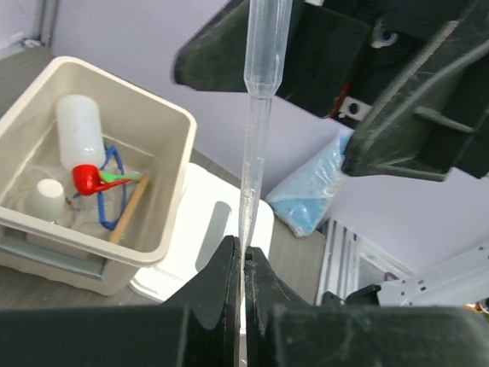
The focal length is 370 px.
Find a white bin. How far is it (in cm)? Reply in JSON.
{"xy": [148, 127], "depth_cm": 59.5}
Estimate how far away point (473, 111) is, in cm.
15.3
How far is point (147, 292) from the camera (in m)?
0.515
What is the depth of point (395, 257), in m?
0.886
